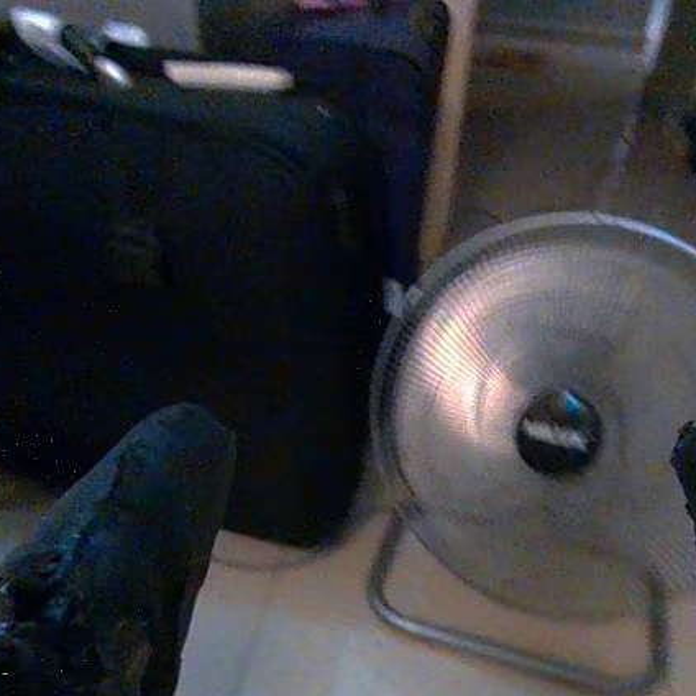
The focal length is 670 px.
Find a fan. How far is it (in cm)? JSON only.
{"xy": [565, 427], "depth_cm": 69.2}
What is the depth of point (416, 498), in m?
0.795
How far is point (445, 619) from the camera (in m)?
0.892
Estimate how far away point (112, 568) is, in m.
0.067
